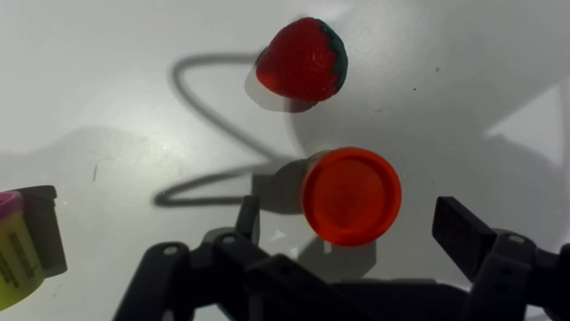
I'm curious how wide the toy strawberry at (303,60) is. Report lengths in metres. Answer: 0.044 metres
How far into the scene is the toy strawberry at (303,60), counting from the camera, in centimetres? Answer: 16.2 centimetres
